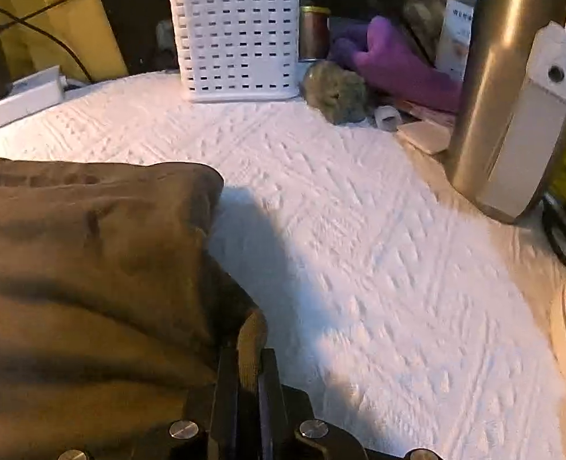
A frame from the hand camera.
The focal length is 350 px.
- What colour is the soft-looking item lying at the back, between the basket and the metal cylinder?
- It is purple.
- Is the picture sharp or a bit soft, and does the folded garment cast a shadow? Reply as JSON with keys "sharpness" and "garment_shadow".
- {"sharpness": "a bit soft", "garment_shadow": true}
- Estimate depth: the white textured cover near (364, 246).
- The estimated depth of the white textured cover near (364, 246) from the camera is 17.0 cm.
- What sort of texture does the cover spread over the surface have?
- Raised, quilted-looking geometric pattern
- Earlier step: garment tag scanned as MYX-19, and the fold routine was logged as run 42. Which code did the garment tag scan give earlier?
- The garment tag was scanned as MYX-19.
